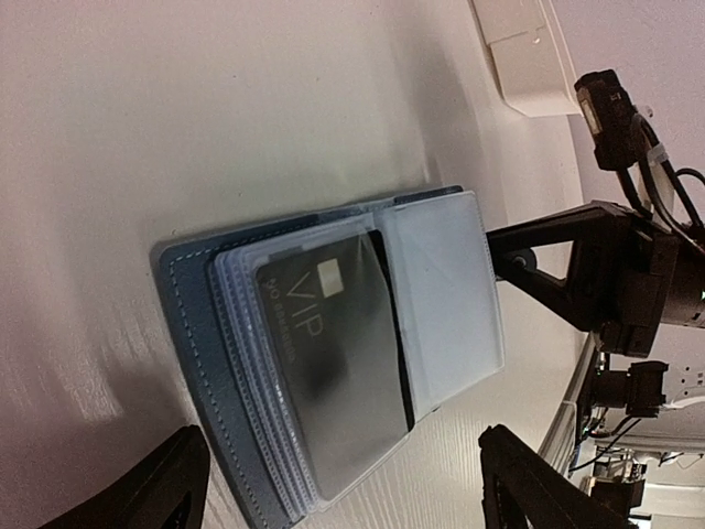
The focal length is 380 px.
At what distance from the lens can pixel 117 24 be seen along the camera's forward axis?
83 mm

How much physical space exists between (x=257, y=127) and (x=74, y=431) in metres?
0.107

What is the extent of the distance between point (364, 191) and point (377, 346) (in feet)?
0.208

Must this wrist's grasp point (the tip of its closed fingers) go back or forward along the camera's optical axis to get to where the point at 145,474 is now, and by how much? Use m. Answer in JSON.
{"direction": "back", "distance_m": 0.028}

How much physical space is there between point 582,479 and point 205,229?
837 mm

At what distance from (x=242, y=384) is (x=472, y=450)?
184 mm

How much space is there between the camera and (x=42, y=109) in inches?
2.76

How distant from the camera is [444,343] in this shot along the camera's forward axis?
0.162 metres

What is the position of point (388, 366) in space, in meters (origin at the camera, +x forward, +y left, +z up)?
(0.134, -0.017, -0.040)

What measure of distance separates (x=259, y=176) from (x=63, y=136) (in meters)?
0.063

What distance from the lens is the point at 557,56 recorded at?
241mm

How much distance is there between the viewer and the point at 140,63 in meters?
0.089

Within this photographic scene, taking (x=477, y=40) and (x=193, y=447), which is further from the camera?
(x=477, y=40)

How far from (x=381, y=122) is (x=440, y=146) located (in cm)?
5.2

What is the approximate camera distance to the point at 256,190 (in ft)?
0.385

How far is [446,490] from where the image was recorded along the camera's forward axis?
0.638 ft

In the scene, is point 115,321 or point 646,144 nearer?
point 115,321

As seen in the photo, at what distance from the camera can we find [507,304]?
0.260 meters

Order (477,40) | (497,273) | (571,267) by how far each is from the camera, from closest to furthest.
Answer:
(571,267) < (497,273) < (477,40)

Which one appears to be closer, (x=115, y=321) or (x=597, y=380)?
(x=115, y=321)

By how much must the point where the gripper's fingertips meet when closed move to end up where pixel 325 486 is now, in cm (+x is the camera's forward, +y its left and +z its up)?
(1.8, 0.5, -2.4)

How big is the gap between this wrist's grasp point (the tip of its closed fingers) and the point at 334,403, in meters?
0.023

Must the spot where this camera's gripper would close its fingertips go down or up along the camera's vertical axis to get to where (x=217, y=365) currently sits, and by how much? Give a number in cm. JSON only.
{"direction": "up", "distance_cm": 2.2}

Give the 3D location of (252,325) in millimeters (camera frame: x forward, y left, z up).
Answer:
(103, 25, -19)

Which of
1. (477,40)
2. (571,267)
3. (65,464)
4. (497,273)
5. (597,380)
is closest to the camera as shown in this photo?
(65,464)

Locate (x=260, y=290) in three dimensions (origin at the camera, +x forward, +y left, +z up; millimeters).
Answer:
(103, 23, -9)

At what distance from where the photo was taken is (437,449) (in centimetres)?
18.6
